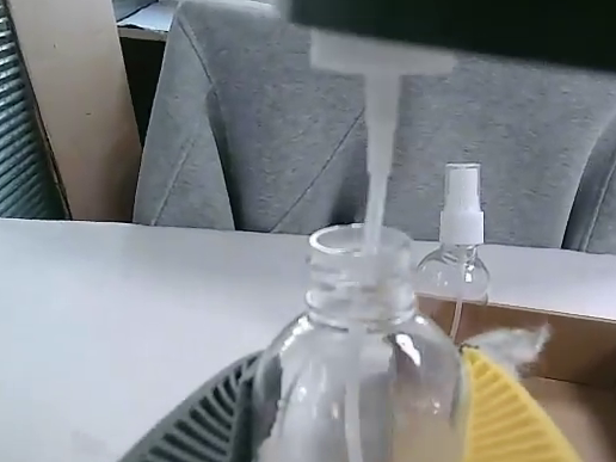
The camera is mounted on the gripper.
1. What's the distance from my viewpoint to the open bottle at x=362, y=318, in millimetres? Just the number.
102
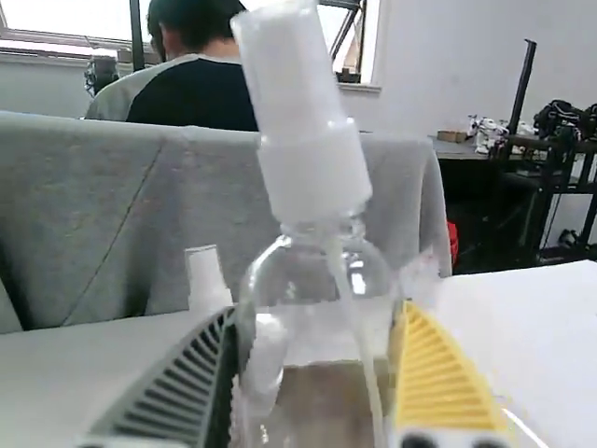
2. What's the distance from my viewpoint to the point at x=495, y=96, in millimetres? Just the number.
2632
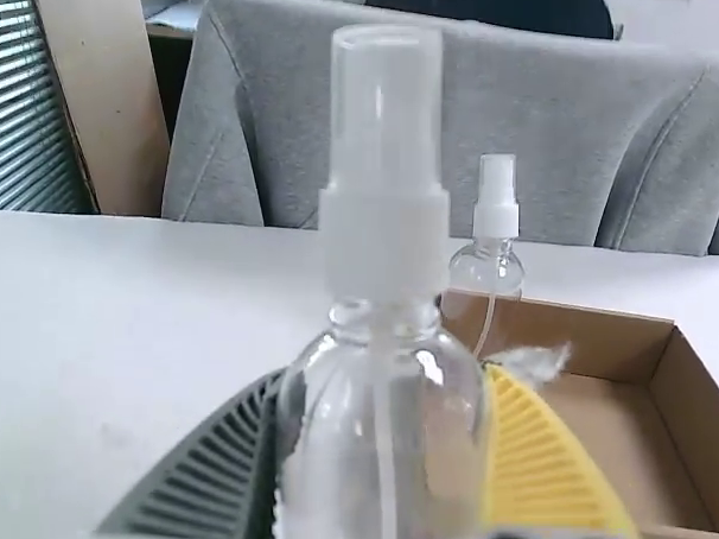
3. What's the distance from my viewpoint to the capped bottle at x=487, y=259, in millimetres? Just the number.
286
